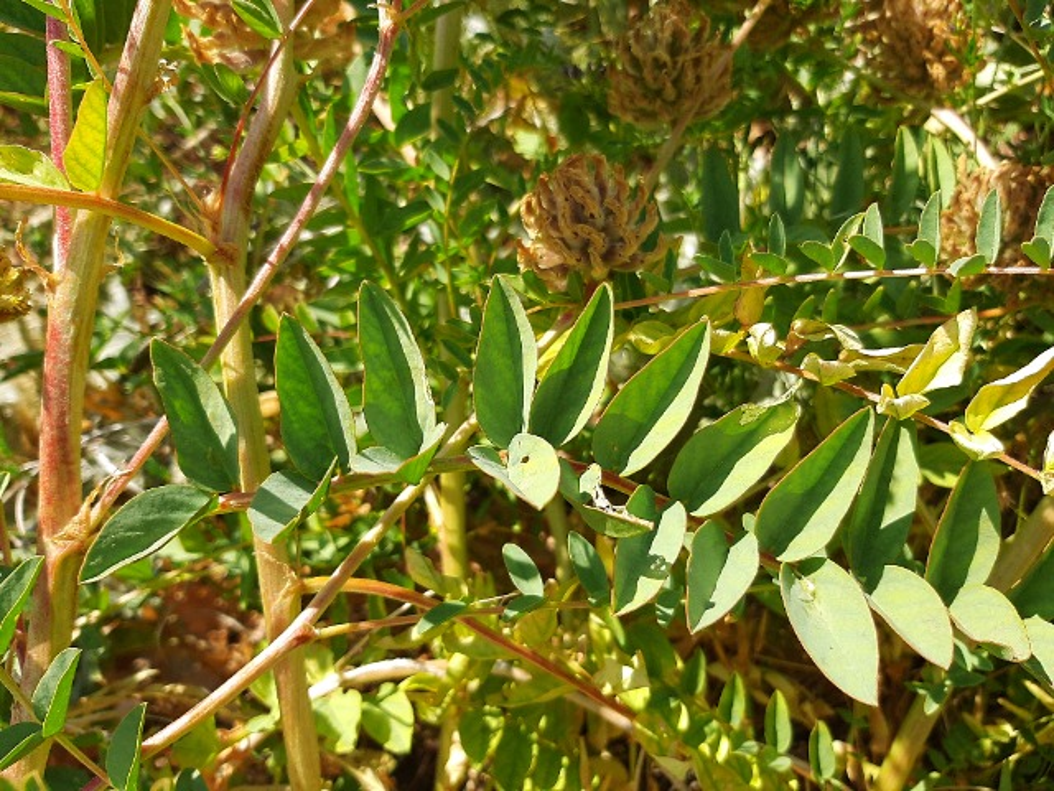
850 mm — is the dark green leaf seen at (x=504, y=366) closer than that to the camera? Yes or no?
Yes

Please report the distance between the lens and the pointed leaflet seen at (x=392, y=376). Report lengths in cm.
Approximately 37 cm

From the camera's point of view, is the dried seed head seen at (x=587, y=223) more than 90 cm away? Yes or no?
No

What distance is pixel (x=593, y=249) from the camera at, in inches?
Approximately 16 in

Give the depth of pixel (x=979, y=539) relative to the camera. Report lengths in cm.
Approximately 38 cm

